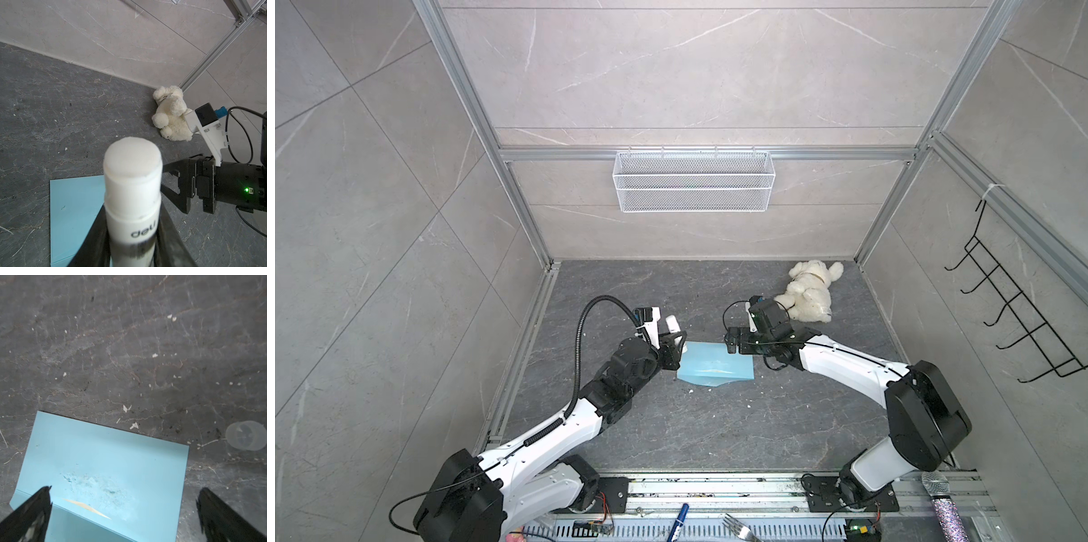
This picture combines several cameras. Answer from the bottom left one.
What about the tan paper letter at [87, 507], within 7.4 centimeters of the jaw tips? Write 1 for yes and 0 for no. 0
